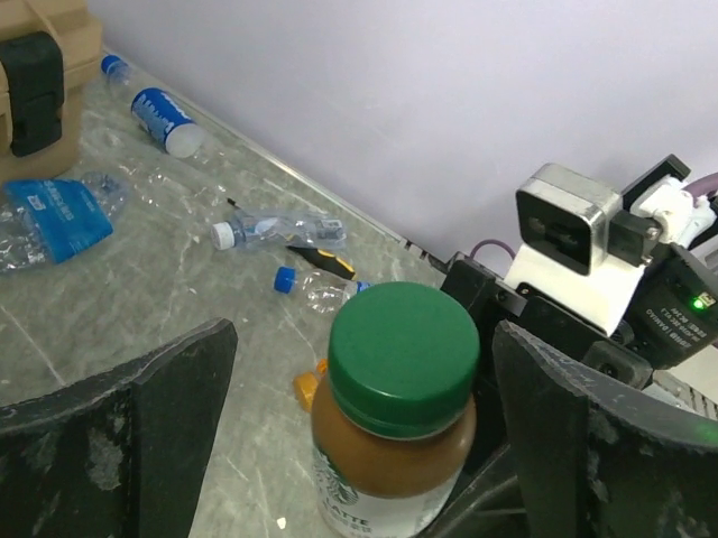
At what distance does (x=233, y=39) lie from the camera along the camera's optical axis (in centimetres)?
69.1

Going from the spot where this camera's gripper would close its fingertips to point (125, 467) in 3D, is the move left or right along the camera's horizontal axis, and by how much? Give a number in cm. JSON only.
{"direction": "left", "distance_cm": 4.4}

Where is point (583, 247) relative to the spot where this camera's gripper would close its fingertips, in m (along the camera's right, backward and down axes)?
(0.099, -0.062, -0.028)

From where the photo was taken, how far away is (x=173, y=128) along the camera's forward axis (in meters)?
0.618

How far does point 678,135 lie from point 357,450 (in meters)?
0.625

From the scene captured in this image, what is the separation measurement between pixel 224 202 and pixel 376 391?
58.1cm

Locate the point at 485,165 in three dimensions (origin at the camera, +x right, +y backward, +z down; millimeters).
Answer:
(180, -678, -147)

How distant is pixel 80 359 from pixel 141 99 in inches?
13.58

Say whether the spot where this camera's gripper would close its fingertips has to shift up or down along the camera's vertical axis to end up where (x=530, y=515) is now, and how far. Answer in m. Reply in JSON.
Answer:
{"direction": "down", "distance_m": 0.040}

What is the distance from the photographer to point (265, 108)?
0.747 meters

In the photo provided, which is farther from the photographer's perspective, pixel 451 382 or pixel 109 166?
pixel 109 166

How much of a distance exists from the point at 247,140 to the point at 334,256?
0.813ft

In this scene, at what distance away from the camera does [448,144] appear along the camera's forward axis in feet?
2.224

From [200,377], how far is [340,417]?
3.8cm

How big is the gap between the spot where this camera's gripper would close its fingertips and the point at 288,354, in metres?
0.425

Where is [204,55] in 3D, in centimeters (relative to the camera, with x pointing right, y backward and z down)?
(-22.7, -72.5, -31.5)

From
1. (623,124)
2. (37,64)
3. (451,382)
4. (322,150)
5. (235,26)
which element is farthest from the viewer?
(322,150)

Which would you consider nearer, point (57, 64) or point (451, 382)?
point (451, 382)

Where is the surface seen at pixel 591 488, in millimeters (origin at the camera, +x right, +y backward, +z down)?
(39, -78, 37)

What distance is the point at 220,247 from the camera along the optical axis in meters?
0.582

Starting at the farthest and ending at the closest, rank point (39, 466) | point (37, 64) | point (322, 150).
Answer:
point (322, 150)
point (37, 64)
point (39, 466)

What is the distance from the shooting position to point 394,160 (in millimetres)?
727

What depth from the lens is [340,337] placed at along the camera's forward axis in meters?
0.121

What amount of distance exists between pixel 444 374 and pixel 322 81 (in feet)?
2.111

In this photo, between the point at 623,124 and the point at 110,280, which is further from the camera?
the point at 623,124

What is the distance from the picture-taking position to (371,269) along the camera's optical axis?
69.3 centimetres

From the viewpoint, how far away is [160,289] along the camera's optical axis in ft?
1.772
